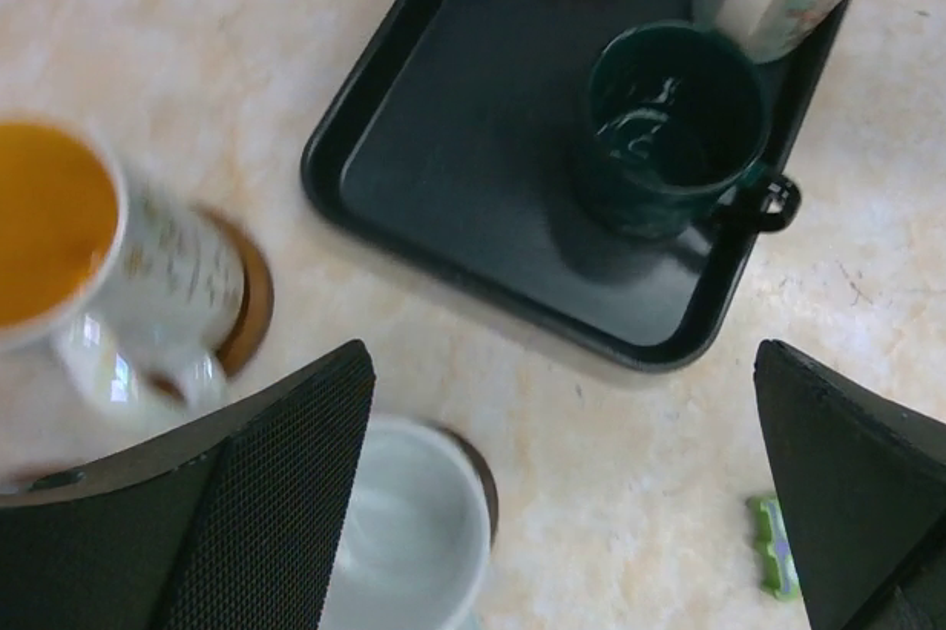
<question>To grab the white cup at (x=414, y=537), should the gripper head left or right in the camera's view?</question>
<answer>left</answer>
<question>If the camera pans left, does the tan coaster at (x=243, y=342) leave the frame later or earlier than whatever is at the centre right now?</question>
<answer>later</answer>
